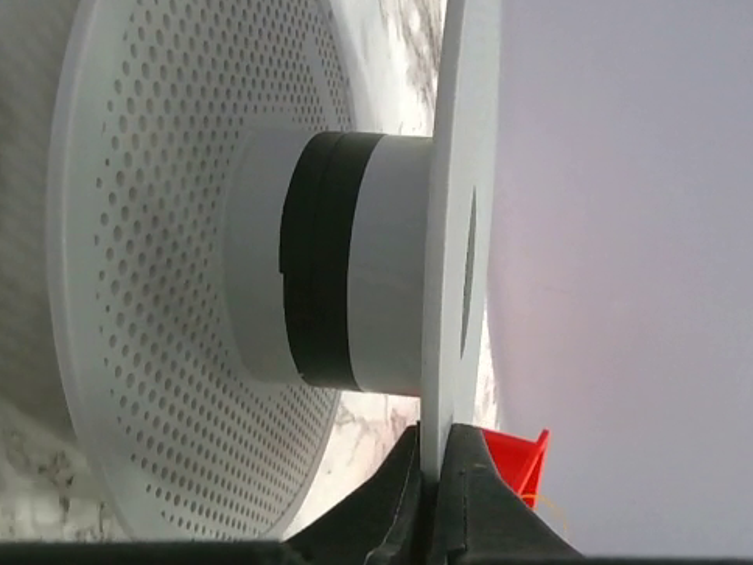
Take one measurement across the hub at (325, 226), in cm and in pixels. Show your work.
Physical size ~ 6.7 cm
Endpoints: (319, 385), (330, 135)
Size in the image = sqrt((330 - 319)**2 + (385 - 135)**2) = 250 px
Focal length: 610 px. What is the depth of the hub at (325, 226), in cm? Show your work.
Depth = focal length * physical size / size in the image = 610 * 6.7 / 250 = 16.3 cm
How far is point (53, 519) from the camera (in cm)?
16.9
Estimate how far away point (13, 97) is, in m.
0.136
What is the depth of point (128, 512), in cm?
13.3
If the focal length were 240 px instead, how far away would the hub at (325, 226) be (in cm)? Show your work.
Depth = focal length * physical size / size in the image = 240 * 6.7 / 250 = 6.4 cm
